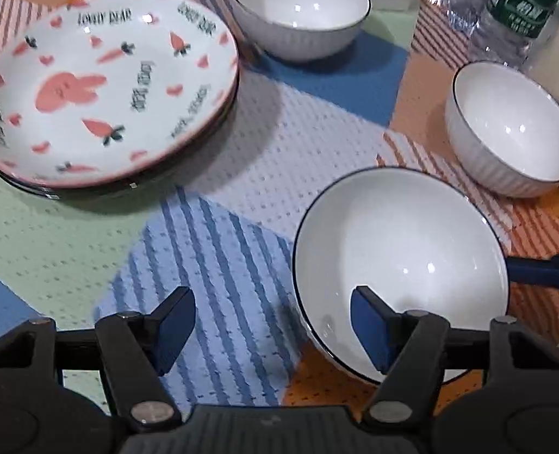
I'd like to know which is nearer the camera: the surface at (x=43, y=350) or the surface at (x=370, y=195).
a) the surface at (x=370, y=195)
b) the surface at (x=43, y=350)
b)
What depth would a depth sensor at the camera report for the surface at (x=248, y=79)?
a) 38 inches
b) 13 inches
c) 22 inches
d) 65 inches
b)
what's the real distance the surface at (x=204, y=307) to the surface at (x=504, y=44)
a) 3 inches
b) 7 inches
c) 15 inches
c)
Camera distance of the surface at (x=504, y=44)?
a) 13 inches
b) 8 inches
a)
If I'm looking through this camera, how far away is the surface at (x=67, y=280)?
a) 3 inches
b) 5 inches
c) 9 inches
c)
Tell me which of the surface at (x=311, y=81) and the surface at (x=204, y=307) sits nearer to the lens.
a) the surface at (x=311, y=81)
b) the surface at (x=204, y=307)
b)
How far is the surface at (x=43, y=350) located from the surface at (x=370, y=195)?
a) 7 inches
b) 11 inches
a)
